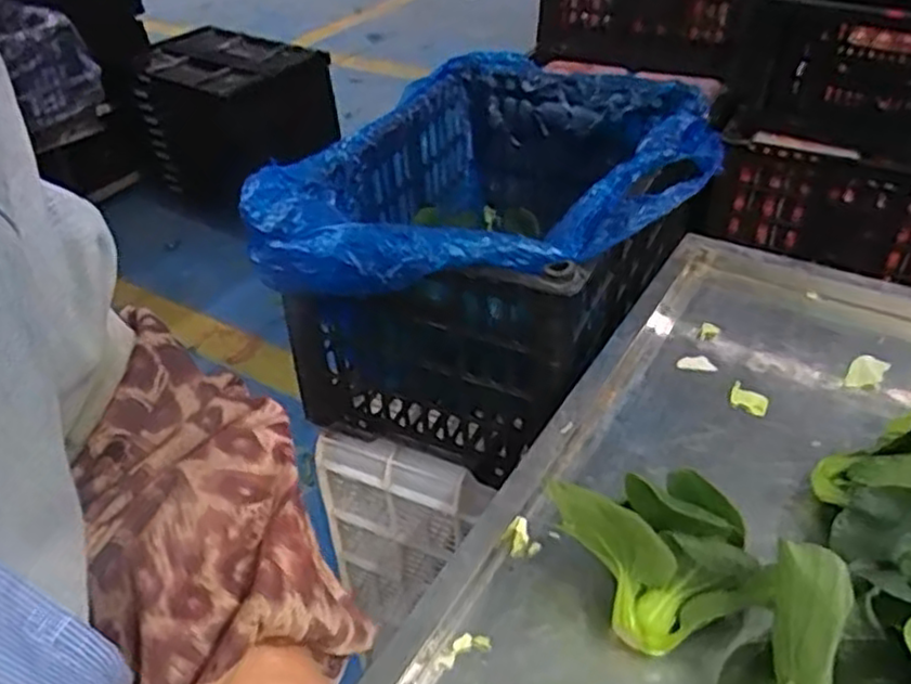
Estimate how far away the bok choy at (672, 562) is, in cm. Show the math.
Endpoints: (563, 481), (655, 656)
Actual size ≈ 11.2 cm
Size in pixels = √((655 − 563)² + (656 − 481)²) = 198 px
Focal length ≈ 760 px
Depth = focal length × actual size / size in pixels = 760 × 11.2 / 198 = 43.0 cm
